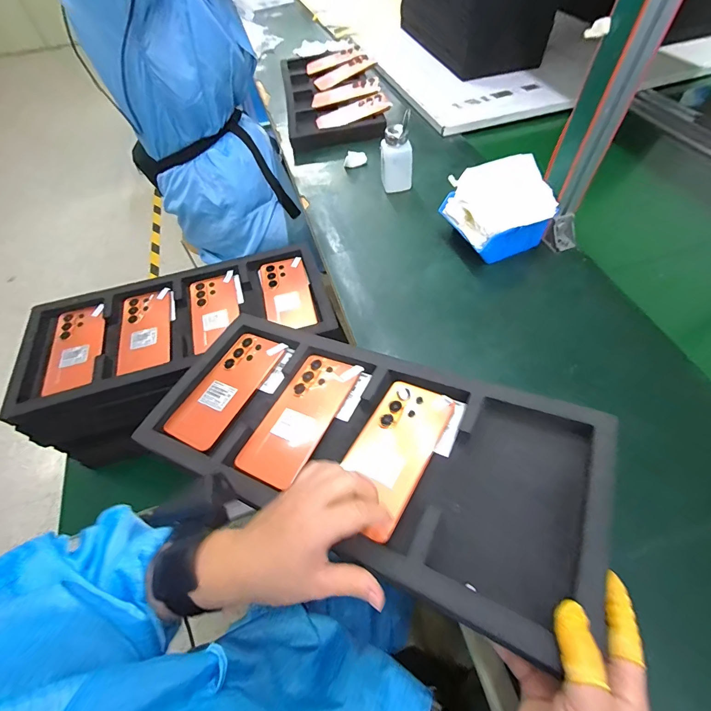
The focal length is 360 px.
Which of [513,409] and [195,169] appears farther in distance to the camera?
[195,169]

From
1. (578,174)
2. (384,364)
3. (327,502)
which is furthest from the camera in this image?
(578,174)

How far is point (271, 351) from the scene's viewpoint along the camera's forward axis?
0.494m

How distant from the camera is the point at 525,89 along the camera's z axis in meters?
0.890

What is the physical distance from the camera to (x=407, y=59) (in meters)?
0.973

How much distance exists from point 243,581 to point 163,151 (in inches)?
38.44

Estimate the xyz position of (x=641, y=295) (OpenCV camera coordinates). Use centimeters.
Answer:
(66.7, -14.0, 83.2)

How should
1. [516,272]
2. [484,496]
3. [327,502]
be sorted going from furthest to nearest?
[516,272] > [484,496] > [327,502]

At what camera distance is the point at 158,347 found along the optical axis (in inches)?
22.16

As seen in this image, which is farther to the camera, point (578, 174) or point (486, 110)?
point (486, 110)

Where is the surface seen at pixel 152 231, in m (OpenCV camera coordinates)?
(-1.131, -0.690, 1.985)

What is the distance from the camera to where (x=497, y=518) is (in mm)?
326

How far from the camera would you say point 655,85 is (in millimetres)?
915

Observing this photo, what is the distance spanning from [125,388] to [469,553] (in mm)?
501

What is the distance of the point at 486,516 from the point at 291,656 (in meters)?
0.223

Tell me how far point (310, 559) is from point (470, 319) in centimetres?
38.7

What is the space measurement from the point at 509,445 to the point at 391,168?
54.6 centimetres

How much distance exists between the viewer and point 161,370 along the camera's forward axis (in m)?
0.529

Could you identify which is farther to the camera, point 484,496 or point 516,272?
point 516,272

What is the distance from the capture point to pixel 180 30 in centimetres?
69.5

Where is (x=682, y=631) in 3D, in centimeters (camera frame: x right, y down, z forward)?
(47.6, 40.2, 51.9)

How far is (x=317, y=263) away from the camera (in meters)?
0.617

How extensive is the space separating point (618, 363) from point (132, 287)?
0.782 metres
